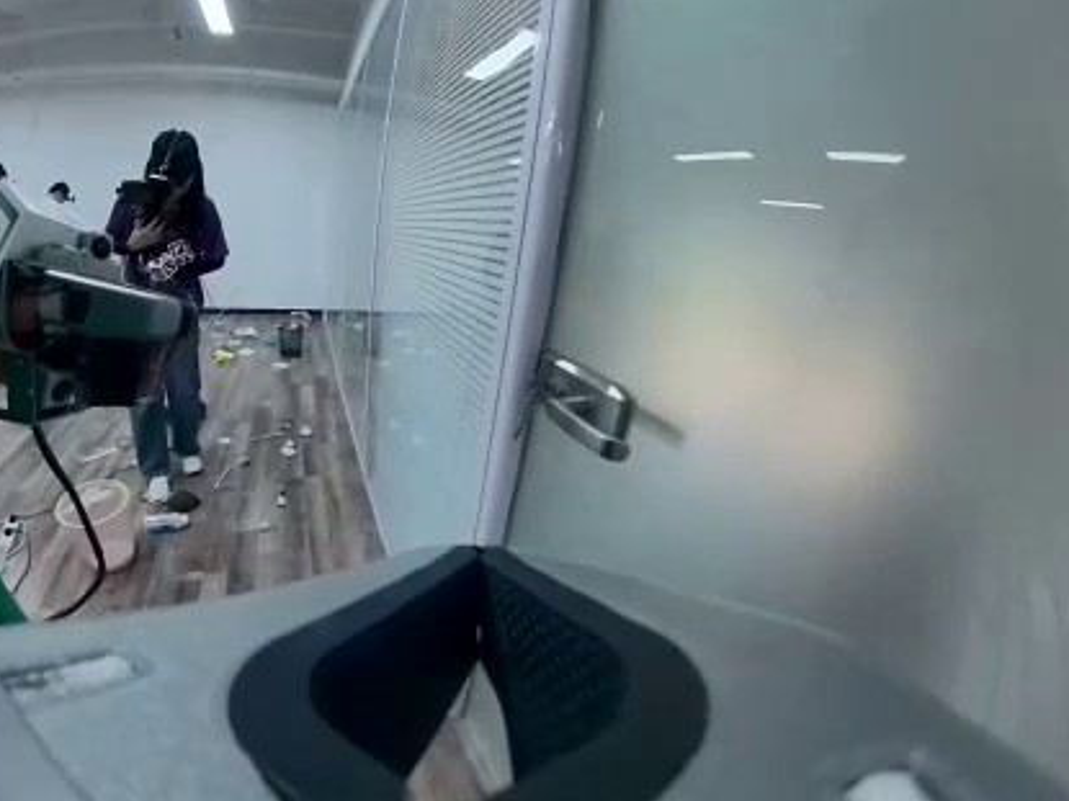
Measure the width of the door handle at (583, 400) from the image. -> 0.075 metres
